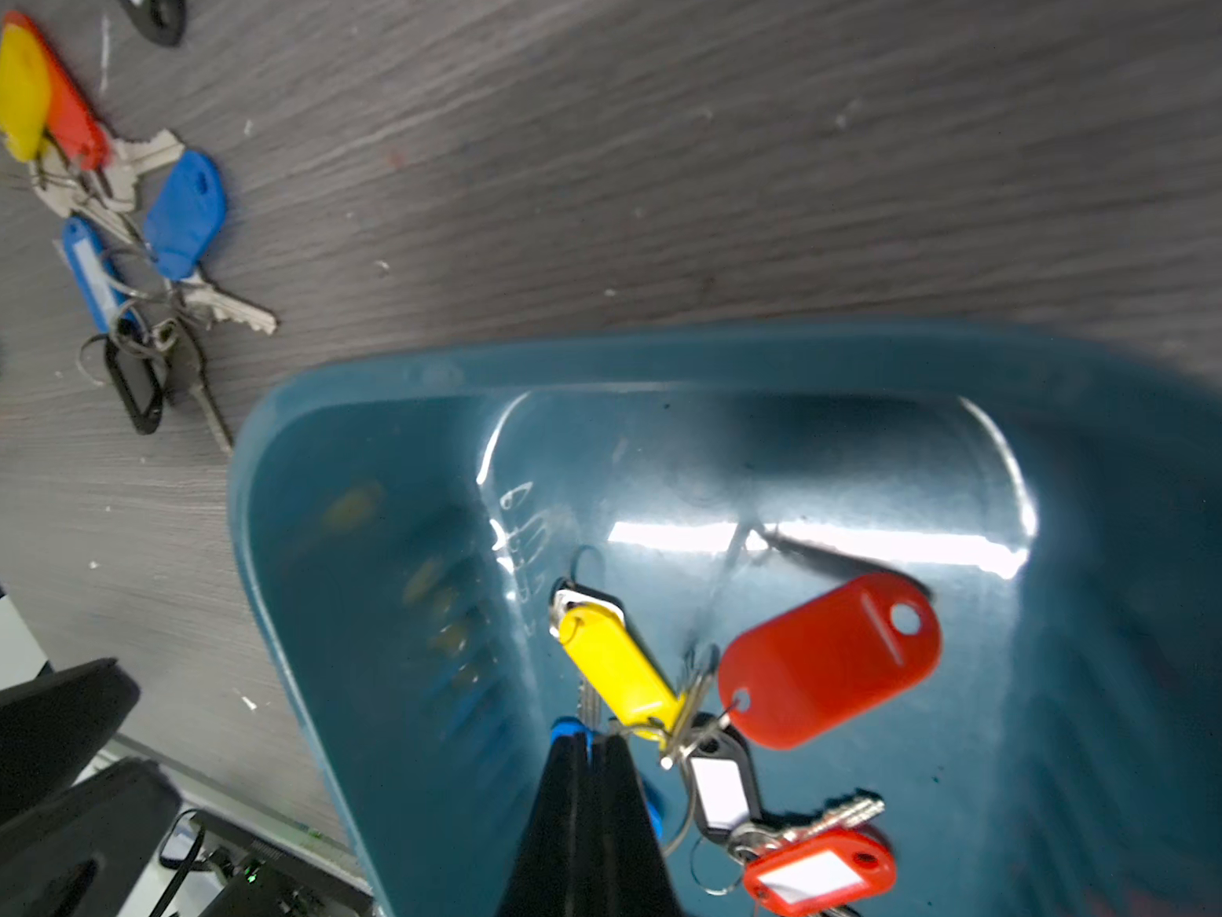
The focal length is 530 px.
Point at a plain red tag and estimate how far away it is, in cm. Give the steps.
Position in the image: (828, 662)
Edges: (731, 710), (930, 607)
Size in pixels = √((930 - 731)² + (710 - 607)²) = 224 px
Real size ≈ 5.3 cm
Distance from the camera = focal length · real size / size in pixels = 530 · 5.3 / 224 = 12.5 cm
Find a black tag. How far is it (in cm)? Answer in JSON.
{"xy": [723, 790], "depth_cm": 16.8}
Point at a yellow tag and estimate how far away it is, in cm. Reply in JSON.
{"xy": [620, 666], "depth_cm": 16.1}
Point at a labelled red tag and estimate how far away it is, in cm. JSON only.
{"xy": [819, 874], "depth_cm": 16.2}
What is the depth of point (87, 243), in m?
0.205
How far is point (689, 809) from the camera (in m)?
0.178
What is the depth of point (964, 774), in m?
0.130
